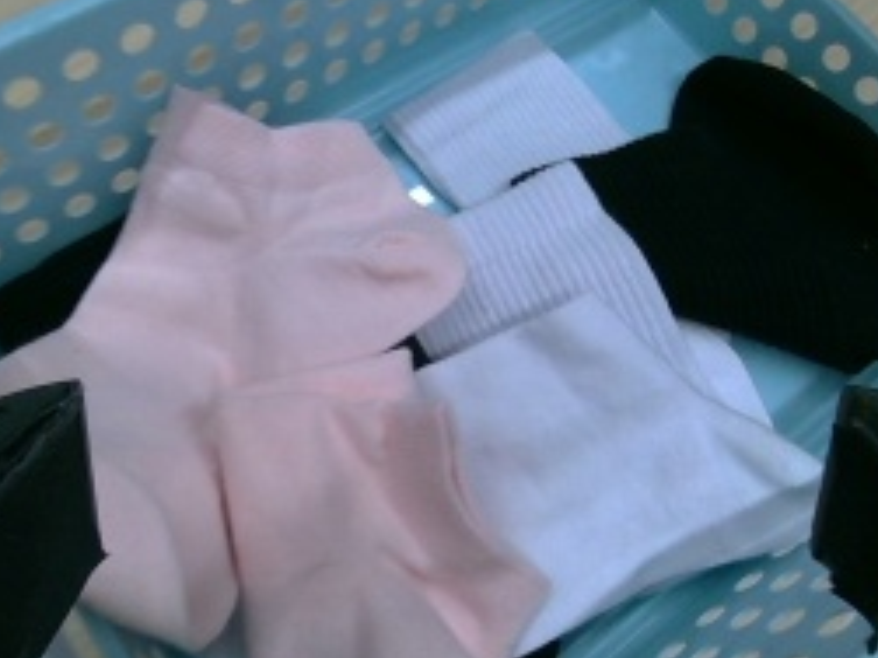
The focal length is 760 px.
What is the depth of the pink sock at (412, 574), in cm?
18.2
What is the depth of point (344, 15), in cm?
22.2
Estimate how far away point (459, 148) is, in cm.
25.5
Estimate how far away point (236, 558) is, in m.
0.181
